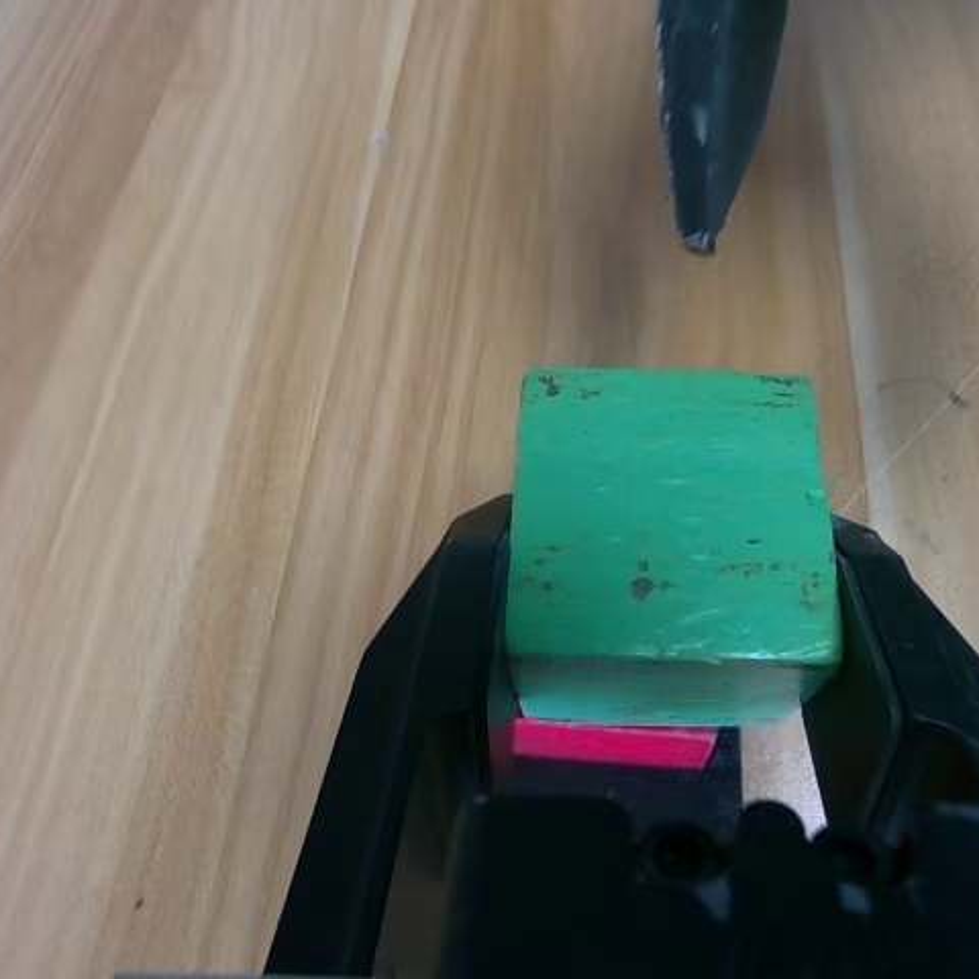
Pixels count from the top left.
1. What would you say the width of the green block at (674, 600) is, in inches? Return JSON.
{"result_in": 1.6}
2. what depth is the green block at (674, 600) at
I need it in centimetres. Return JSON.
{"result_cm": 10.0}
